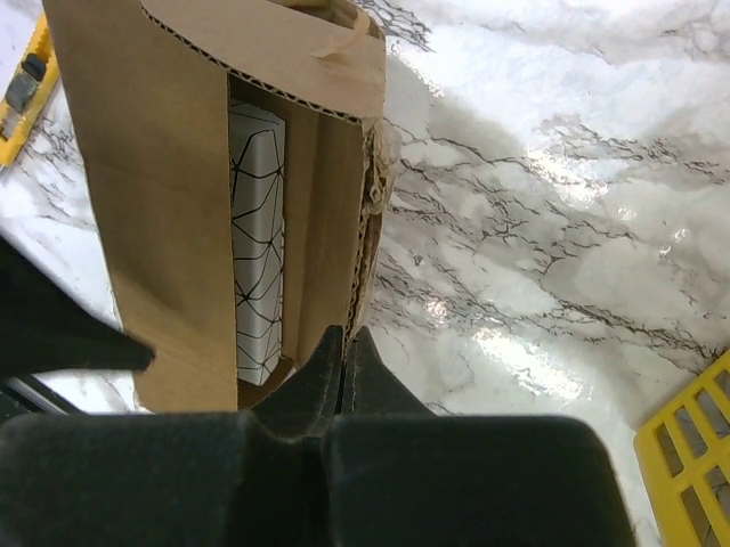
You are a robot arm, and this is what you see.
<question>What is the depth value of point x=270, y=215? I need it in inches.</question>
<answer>8 inches.</answer>
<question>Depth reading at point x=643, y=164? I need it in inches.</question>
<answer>9 inches.</answer>
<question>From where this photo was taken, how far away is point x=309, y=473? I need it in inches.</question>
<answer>2 inches.</answer>
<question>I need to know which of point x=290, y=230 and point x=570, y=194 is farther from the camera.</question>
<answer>Point x=570, y=194.</answer>
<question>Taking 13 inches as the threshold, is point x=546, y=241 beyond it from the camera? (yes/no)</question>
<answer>No.</answer>
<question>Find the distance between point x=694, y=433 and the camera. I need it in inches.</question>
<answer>9 inches.</answer>
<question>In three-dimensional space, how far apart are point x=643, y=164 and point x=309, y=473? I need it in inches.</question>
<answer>10 inches.</answer>
